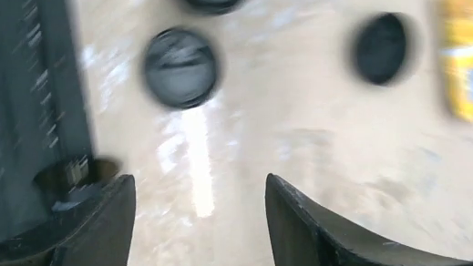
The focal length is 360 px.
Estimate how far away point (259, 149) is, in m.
0.450
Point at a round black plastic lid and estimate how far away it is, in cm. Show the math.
Pixel: (181, 68)
Opposite edges: (181, 28), (181, 107)
Size in pixels = 107 − 28 = 79 px
Actual size ≈ 9.0 cm
Distance = focal length × actual size / size in pixels = 360 × 9.0 / 79 = 41.0 cm
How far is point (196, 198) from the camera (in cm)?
44.1
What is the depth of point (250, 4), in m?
0.426
